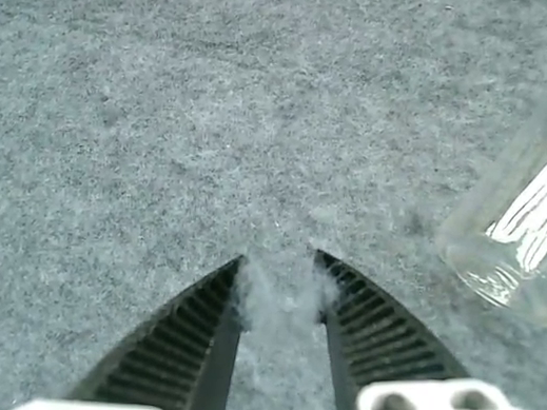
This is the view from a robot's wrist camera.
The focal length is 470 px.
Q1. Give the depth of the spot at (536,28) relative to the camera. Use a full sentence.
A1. In this image, the depth of the spot at (536,28) is roughly 7.5 inches.

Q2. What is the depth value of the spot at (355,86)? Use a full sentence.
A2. The spot at (355,86) sits 7.7 inches from the camera.

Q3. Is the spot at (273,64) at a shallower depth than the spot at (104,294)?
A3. no

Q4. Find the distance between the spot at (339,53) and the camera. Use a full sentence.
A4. The camera's distance to the spot at (339,53) comes out to 8.0 inches.

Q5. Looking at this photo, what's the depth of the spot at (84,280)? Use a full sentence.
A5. The z-distance from the camera to the spot at (84,280) is 7.2 inches.

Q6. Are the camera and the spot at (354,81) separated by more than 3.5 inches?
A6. yes

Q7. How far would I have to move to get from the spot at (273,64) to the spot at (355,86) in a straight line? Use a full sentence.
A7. The distance from the spot at (273,64) to the spot at (355,86) is 1.5 inches.

